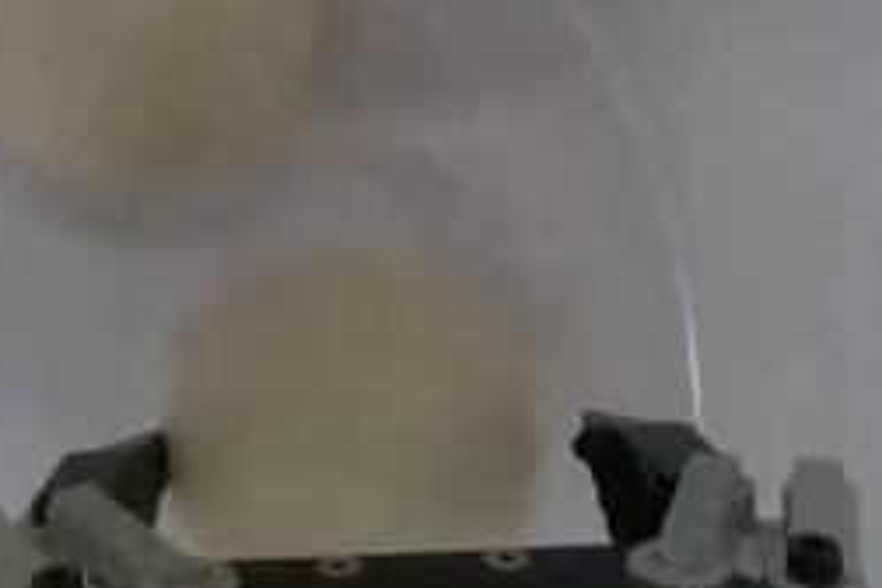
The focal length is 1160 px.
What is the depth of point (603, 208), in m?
0.28
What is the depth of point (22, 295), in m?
0.24
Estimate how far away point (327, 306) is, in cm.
25.9
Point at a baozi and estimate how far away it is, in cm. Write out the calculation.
Position in the image: (348, 390)
Opposite edges: (169, 402), (537, 402)
Span in pixels = 537 - 169 = 368 px
True span ≈ 8.7 cm
Depth = focal length · true span / span in pixels = 1160 · 8.7 / 368 = 27.4 cm
